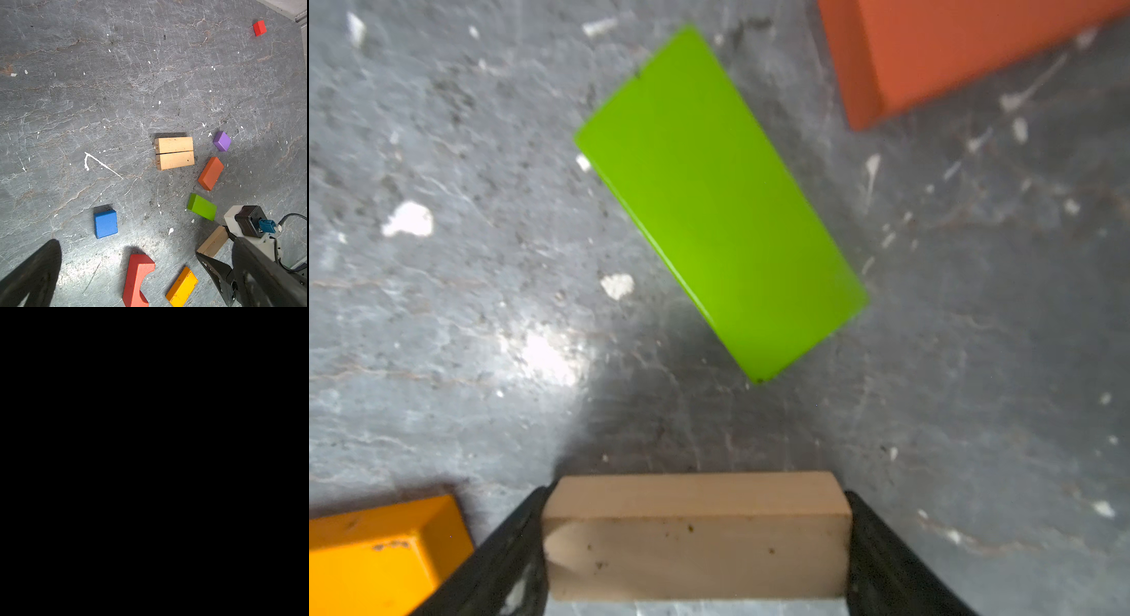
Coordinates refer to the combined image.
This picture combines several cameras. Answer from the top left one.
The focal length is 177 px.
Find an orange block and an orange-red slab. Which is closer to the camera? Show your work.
Orange block: pixel (181, 288), depth ≈ 30.3 cm
Orange-red slab: pixel (210, 173), depth ≈ 35.1 cm
Depths: 30.3 < 35.1
Answer: orange block
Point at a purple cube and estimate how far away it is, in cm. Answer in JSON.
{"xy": [221, 141], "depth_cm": 37.1}
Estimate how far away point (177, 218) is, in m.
0.324
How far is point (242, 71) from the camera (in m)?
0.446
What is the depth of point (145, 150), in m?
0.302
